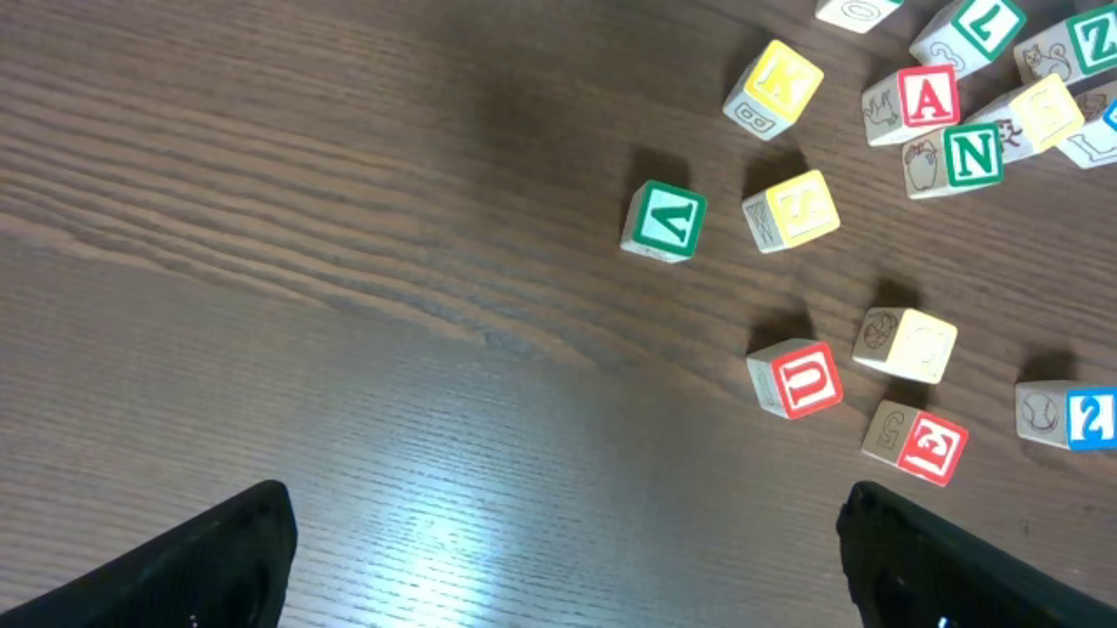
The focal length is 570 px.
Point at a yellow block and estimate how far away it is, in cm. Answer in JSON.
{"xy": [786, 79], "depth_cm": 26.6}
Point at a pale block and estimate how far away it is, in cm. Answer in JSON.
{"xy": [904, 341], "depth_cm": 27.3}
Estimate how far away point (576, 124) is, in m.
0.29
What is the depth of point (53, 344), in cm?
27.3
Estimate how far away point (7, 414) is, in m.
0.27
